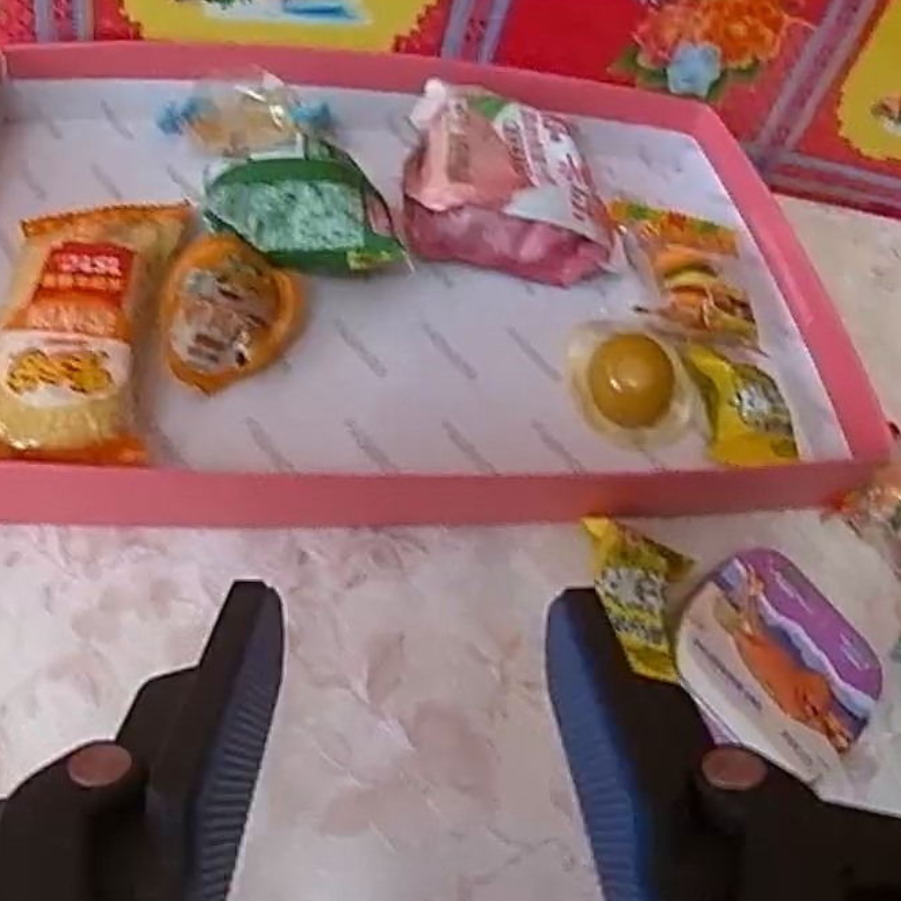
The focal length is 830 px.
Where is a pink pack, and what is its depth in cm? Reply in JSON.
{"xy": [504, 207], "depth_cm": 24.5}
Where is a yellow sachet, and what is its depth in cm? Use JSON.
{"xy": [749, 404], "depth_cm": 23.2}
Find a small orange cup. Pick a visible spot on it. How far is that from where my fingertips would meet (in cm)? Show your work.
Where the fingertips would meet: pixel (405, 608), depth ≈ 13.1 cm
Small orange cup: pixel (226, 315), depth ≈ 21.6 cm
Forward = object depth - fingertip depth = 21.6 - 13.1 = 8.5 cm
Right of the fingertips ≈ -4.8 cm
Down from the fingertips ≈ -5.5 cm
Distance = √(forward² + right² + down²) = √(8.5² + (-4.8)² + (-5.5)²) = 11.2 cm
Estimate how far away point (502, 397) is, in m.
0.240
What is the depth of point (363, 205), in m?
0.236
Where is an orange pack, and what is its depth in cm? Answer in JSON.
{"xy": [69, 343], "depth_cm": 19.4}
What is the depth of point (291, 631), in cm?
18.7
